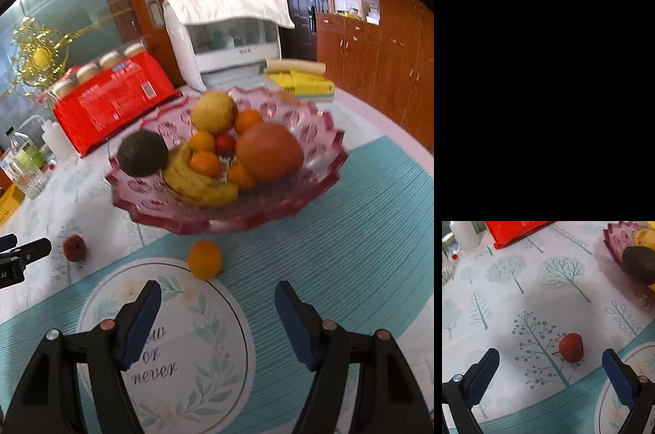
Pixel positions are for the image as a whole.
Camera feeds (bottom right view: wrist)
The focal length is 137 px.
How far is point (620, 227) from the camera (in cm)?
22.8
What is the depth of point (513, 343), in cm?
19.0
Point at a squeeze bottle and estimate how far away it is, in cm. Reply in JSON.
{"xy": [463, 229], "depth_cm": 26.4}
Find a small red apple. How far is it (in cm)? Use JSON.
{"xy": [571, 347], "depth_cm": 15.2}
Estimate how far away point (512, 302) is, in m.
0.224
